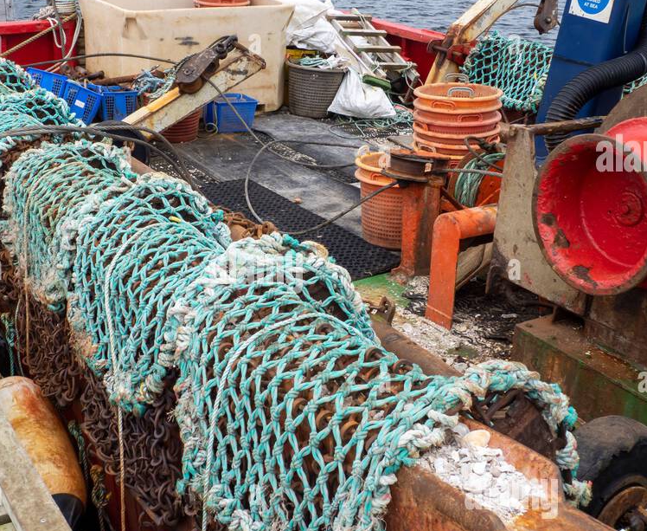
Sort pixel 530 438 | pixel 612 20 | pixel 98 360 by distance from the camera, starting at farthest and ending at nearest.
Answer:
pixel 612 20 → pixel 98 360 → pixel 530 438

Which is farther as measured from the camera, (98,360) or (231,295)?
(98,360)

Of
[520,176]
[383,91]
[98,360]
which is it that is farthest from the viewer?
[383,91]

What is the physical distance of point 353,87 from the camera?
970cm

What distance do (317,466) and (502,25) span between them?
26891 mm

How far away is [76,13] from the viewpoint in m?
10.4

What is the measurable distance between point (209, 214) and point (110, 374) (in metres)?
0.88

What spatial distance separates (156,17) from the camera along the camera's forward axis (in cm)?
921

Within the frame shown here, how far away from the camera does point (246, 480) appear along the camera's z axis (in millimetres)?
2490

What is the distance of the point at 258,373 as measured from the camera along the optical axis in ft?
7.98

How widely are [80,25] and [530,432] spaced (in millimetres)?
9115

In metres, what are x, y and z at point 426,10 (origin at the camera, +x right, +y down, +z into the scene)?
(4.32, -10.74, 37.98)

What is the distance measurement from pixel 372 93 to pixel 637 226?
640 cm

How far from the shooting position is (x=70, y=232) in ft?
12.3

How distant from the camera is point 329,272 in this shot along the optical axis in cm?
304

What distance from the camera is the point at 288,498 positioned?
7.80 feet

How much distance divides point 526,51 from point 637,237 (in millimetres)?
6329

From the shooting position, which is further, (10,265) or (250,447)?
(10,265)

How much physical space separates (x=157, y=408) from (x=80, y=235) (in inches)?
39.6

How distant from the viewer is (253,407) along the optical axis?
249 cm

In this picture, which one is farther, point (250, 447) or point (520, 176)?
point (520, 176)

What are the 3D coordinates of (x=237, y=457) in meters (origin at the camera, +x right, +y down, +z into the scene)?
(-0.25, 0.56, 2.49)

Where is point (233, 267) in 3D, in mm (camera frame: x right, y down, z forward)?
(-303, 6, 2925)
